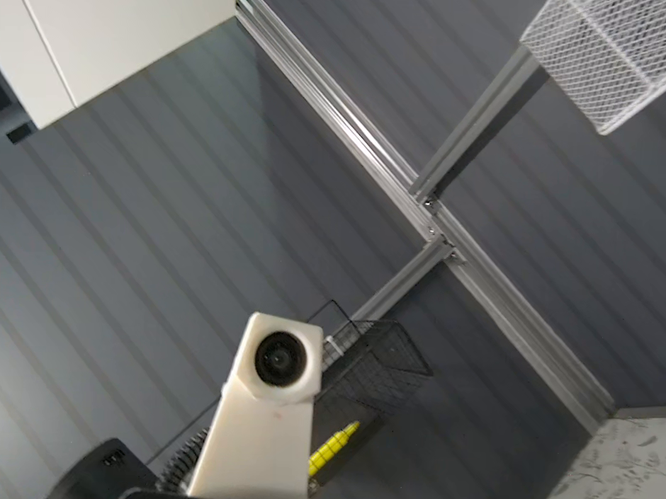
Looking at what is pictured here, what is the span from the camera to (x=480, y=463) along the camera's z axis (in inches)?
29.47

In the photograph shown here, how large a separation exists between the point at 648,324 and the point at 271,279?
21.45 inches

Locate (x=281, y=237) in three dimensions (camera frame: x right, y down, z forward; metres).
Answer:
(-0.089, -0.016, 0.801)

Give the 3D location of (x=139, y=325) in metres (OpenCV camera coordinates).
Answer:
(-0.294, 0.109, 0.707)

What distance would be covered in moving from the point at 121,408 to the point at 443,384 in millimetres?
497

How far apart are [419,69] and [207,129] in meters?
0.37

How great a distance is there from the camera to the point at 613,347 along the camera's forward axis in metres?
0.73

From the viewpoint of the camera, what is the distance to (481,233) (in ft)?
2.67

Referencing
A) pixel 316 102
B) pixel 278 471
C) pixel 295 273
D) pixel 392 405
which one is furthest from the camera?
pixel 316 102

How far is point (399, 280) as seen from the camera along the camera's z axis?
2.610ft

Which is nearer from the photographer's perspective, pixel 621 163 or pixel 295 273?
pixel 621 163

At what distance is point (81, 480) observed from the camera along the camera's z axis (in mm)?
220

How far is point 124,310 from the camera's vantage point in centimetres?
70.9

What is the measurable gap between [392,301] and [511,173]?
257mm

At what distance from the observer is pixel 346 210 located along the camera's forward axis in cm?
84.5

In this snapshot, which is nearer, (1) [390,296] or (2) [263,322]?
(2) [263,322]

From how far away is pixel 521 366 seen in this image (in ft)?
2.67

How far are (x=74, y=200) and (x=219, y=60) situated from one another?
0.35 meters

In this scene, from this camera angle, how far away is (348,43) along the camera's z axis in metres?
0.81

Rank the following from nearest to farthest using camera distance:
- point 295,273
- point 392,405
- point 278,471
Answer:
point 278,471 → point 392,405 → point 295,273

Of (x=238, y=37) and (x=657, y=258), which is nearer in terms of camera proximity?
(x=657, y=258)

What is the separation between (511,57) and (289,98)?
43.7 centimetres

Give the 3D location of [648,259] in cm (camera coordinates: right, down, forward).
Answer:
(38.9, 1.4, 60.5)
